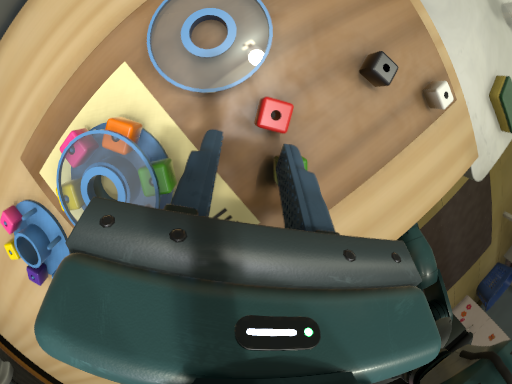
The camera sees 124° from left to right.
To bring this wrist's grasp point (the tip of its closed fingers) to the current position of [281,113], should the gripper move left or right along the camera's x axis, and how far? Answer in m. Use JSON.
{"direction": "right", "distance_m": 0.022}

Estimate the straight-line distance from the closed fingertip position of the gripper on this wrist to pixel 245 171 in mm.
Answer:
53

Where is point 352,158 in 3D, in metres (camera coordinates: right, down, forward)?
(0.090, -0.031, 0.208)

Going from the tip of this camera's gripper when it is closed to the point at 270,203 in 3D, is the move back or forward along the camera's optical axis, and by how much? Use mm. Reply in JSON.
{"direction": "forward", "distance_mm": 64}

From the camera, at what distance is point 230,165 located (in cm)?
19.9

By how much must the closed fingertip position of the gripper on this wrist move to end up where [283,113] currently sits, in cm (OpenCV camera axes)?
(2.3, -3.0, 1.5)

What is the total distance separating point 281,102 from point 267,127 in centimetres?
2.1

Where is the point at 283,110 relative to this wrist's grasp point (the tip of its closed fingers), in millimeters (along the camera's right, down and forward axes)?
(23, -32, 14)

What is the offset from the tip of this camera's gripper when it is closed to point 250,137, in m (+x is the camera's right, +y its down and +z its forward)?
(-0.001, -0.018, 0.042)

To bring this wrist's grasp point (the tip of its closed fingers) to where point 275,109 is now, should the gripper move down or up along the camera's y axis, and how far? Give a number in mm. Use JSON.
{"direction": "up", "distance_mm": 33}

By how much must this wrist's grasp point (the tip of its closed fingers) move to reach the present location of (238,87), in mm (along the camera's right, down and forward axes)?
(-11, -57, 27)

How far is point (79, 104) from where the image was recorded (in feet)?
0.534

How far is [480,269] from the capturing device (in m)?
1.617

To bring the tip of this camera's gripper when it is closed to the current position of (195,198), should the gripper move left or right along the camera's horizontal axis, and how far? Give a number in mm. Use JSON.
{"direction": "left", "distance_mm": 20}

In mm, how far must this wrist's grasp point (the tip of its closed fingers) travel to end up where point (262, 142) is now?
48

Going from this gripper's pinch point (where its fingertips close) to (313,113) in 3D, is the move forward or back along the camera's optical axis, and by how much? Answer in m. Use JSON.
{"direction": "forward", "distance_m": 0.040}

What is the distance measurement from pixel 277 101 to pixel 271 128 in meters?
0.020

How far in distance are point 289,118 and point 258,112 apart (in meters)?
0.024

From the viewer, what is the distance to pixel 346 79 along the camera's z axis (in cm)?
18.2

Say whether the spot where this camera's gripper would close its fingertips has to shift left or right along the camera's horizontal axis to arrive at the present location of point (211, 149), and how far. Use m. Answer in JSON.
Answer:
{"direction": "left", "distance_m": 0.020}
